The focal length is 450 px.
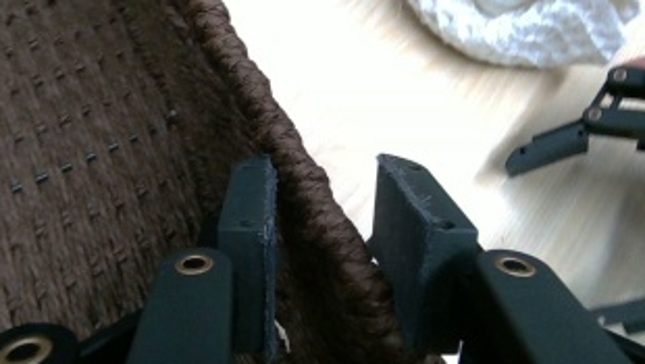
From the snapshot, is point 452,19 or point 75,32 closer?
point 75,32

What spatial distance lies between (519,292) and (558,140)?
19.2 cm

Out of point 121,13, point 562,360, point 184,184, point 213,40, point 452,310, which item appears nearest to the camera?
point 562,360

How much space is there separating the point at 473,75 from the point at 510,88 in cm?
2.5

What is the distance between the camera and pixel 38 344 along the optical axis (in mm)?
56

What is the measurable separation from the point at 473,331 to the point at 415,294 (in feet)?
0.041

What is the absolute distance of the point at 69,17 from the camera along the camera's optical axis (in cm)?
22.7

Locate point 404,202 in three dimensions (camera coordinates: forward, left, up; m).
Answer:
(0.088, -0.016, -0.004)

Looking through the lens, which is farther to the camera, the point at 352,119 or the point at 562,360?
the point at 352,119

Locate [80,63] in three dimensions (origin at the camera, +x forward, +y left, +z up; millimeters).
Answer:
(218, 124, 60)

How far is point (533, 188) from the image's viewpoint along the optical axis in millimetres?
261

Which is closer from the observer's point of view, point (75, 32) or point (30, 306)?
point (30, 306)

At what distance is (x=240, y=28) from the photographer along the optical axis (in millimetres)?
266

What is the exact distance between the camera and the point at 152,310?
60 mm

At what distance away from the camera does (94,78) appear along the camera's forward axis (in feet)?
0.710

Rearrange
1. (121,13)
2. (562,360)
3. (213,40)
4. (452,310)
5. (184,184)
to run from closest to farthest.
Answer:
(562,360) < (452,310) < (213,40) < (184,184) < (121,13)

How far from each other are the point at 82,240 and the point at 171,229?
3.7 centimetres

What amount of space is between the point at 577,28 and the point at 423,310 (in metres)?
0.232

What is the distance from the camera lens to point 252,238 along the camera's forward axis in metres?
0.075

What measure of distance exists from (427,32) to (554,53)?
0.074 meters

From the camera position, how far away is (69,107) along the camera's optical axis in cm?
20.8

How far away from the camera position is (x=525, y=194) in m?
0.258

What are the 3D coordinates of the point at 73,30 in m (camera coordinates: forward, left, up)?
(0.225, 0.131, 0.080)
